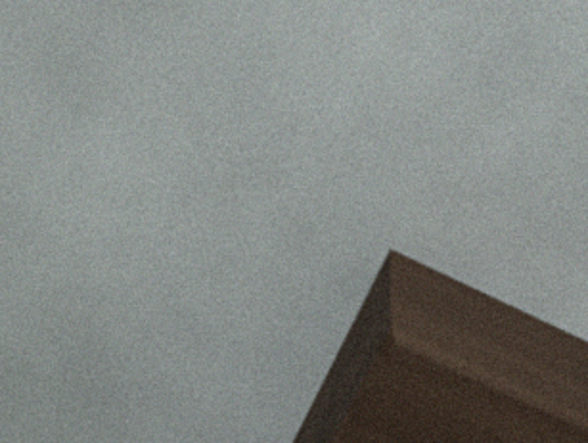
the spot at [173, 269] camera depth (cm): 20
true distance the spot at [177, 415] to the spot at [403, 277] (cm): 6
measured depth of the spot at [177, 415] (cm): 21
the spot at [173, 269] ↔ the spot at [334, 246] distance (cm): 3
